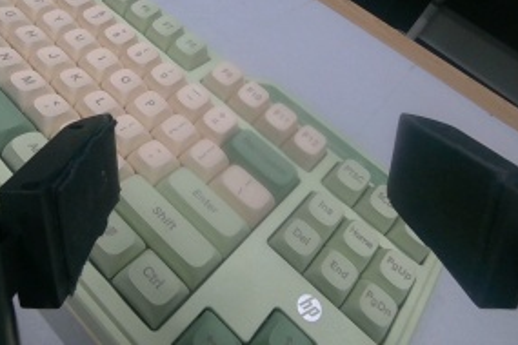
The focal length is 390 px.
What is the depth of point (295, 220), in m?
0.17
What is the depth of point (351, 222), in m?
0.17
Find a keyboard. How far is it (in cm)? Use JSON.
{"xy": [257, 249], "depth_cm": 16.1}
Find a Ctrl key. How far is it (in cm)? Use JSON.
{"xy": [148, 284], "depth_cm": 13.5}
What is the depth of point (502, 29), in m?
1.34
